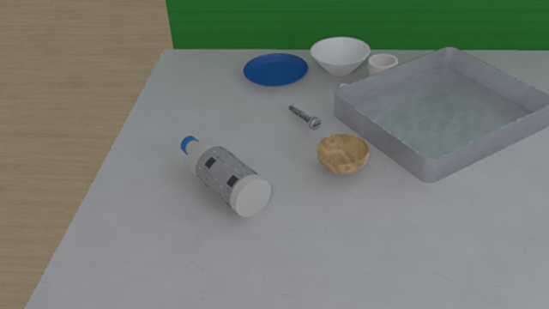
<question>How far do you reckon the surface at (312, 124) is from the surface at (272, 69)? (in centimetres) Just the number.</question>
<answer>23.8</answer>
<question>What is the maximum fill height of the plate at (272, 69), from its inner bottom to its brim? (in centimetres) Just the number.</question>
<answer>1.1</answer>
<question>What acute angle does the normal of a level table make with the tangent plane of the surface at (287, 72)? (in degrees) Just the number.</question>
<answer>90</answer>
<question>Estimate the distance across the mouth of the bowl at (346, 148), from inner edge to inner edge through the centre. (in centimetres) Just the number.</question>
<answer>8.1</answer>
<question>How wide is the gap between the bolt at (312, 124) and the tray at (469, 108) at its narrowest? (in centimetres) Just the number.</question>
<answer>3.9</answer>
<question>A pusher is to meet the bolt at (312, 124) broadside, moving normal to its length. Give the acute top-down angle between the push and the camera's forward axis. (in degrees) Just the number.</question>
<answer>55</answer>
